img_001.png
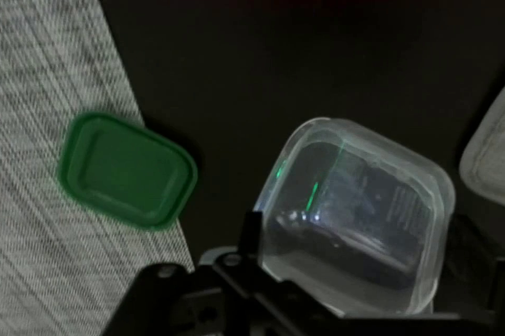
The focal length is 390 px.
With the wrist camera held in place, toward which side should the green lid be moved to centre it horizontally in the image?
right
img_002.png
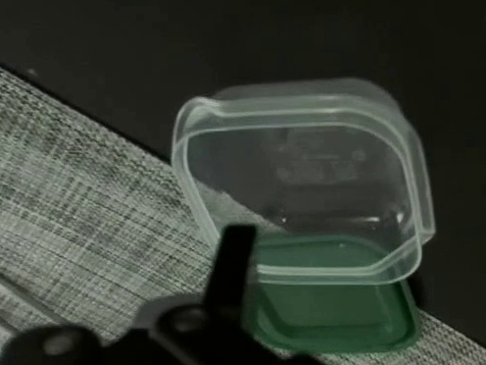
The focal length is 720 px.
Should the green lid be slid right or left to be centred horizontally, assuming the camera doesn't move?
left
